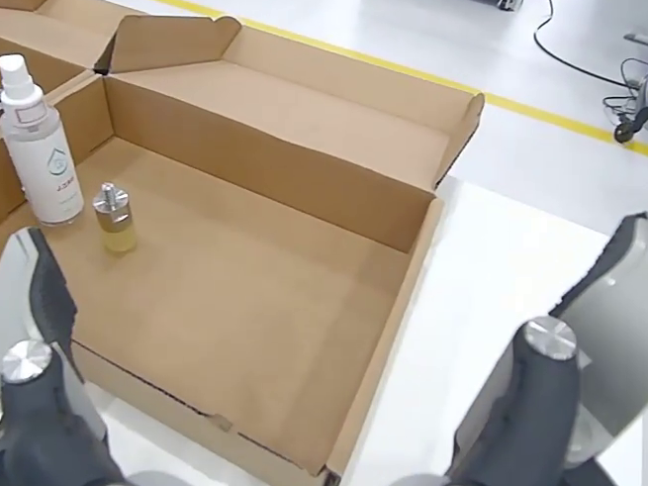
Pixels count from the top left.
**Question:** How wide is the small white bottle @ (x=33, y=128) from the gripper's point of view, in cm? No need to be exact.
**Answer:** Close to 4 cm.

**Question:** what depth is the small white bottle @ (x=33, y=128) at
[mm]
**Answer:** Somewhere near 322 mm.

